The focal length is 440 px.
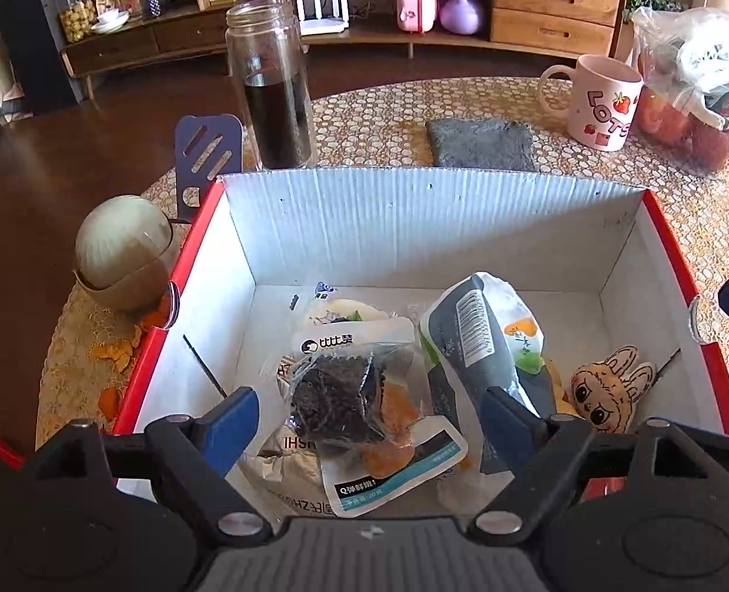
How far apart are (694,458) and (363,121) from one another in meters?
0.491

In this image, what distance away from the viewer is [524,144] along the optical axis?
431 millimetres

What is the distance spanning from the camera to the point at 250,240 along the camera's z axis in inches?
11.86

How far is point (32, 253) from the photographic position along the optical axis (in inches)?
46.94

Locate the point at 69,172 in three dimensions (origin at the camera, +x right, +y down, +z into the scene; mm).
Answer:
(-1207, -497, 1451)

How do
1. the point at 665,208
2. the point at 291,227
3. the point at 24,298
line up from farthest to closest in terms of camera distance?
the point at 24,298 → the point at 665,208 → the point at 291,227

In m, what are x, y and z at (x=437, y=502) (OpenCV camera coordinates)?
(0.041, 0.116, 0.226)

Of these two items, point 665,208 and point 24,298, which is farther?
point 24,298

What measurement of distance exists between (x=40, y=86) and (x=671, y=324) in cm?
270.8

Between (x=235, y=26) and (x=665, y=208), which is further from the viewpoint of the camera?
(x=665, y=208)

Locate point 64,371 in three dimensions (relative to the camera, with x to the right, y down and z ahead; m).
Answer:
(-0.250, 0.064, 0.302)

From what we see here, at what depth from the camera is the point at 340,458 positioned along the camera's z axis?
0.673 ft

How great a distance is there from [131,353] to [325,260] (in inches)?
6.71

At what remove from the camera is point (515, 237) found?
27.9 centimetres

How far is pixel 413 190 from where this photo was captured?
0.850 feet

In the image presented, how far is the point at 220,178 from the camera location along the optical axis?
259 millimetres

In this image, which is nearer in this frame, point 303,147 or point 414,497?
point 414,497

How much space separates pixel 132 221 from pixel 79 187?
1.454 meters

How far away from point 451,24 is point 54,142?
185.8 centimetres

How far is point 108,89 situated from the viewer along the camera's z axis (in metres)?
1.853

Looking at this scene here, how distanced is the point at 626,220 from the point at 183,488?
0.287 m

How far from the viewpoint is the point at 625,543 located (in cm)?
4.8

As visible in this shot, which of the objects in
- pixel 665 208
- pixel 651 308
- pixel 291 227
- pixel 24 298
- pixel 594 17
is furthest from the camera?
pixel 594 17
